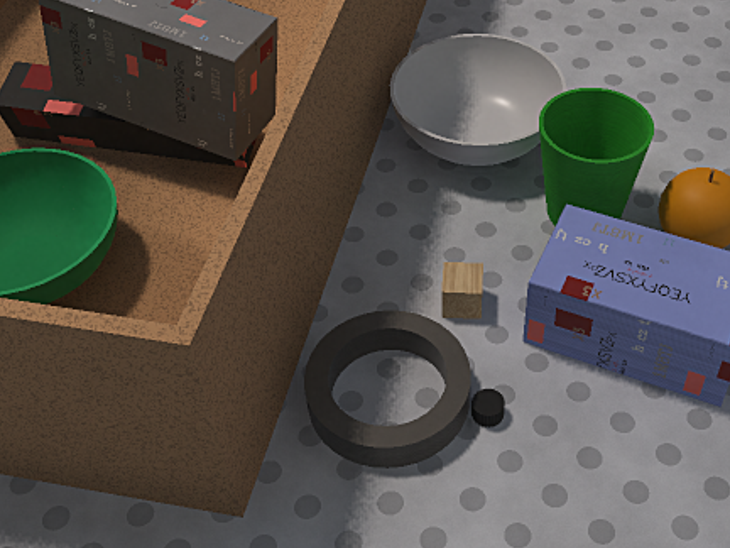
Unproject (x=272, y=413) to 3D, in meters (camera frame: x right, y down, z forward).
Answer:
(-0.058, 0.088, 0.647)

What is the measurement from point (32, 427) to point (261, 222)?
17.4cm

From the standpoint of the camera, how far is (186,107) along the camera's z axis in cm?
74.3

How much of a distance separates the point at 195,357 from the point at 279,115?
16.8 centimetres

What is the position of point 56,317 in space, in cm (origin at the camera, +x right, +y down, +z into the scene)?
(-14.9, 2.1, 50.5)

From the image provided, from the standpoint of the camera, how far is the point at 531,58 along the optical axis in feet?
2.71

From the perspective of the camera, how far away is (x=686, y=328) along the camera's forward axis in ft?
1.99

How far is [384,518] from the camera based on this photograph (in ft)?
2.00

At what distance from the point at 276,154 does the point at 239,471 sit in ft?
0.60

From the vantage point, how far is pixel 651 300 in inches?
24.57

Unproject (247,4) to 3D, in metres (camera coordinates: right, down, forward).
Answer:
(-0.110, -0.255, 0.965)

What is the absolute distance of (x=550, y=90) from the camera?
0.81m

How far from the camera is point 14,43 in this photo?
0.94 metres

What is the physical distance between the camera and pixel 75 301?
733mm

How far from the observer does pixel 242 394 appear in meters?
0.58
